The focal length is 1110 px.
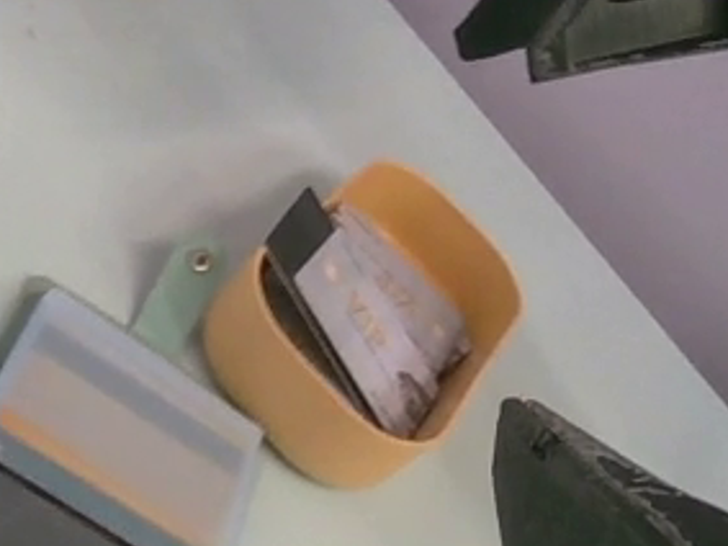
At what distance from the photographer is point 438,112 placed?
73.9 cm

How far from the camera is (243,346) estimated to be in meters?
0.41

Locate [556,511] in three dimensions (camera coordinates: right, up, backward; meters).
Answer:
(0.020, -0.026, -0.122)

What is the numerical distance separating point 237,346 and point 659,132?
468mm

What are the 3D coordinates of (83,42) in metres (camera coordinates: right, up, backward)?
(-0.133, 0.109, -0.514)

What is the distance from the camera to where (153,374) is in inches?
15.21

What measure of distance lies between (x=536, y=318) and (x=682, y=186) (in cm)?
20.8

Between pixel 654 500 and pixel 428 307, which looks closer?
pixel 654 500

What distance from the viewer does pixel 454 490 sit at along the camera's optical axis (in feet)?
1.60

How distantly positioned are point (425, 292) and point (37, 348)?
0.768ft

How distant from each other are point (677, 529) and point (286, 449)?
0.33m

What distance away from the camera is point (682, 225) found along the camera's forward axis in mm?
797

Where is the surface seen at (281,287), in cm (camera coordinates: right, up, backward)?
(-3.5, -0.6, -45.4)

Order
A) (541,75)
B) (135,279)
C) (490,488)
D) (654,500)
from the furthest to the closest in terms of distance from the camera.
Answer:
(490,488)
(135,279)
(541,75)
(654,500)

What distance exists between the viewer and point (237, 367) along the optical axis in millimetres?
414

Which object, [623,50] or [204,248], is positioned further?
[204,248]

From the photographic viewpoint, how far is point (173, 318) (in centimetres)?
43.2

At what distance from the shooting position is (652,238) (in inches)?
31.85

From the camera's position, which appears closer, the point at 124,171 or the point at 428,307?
the point at 124,171

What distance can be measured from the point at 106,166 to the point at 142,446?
0.15 metres

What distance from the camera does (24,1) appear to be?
1.651ft

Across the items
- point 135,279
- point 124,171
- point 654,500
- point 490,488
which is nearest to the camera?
point 654,500
